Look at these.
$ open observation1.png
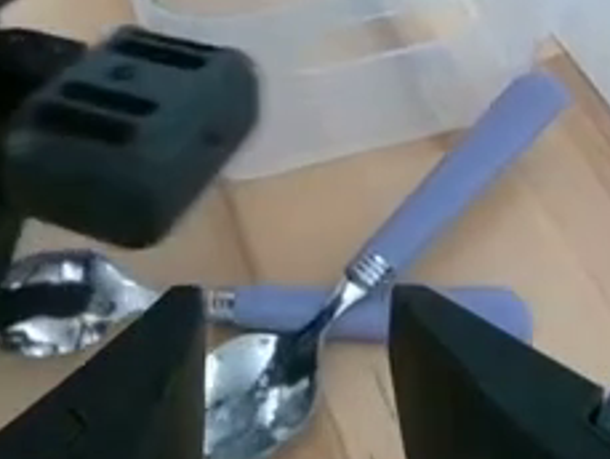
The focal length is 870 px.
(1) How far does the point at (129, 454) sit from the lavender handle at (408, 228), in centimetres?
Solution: About 21.5 centimetres.
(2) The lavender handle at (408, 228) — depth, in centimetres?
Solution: About 27.3 centimetres.
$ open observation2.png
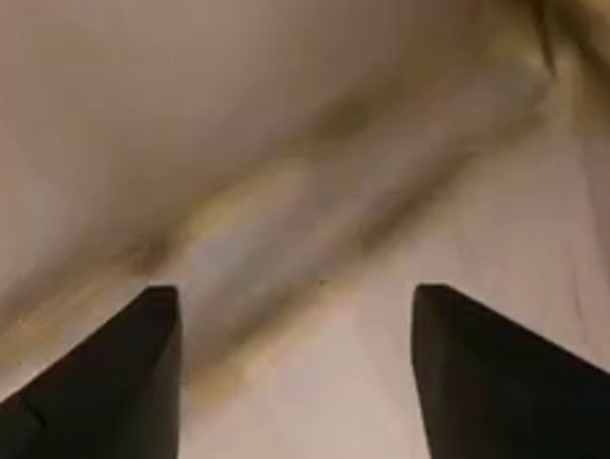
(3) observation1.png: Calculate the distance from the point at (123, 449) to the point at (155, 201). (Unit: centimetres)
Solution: About 9.9 centimetres.
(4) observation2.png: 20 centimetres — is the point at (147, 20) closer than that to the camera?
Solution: Yes.
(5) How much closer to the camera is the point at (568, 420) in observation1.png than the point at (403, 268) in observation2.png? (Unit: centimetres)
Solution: 5.6 centimetres.
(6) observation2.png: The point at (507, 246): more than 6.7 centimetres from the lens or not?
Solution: Yes.
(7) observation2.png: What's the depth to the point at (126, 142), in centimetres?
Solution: About 11.4 centimetres.
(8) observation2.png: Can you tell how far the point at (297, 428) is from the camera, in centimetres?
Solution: About 14.0 centimetres.
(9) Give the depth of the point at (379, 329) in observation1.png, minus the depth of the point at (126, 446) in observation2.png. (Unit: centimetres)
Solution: 19.0 centimetres.
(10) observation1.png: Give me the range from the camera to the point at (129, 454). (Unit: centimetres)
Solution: About 6.3 centimetres.
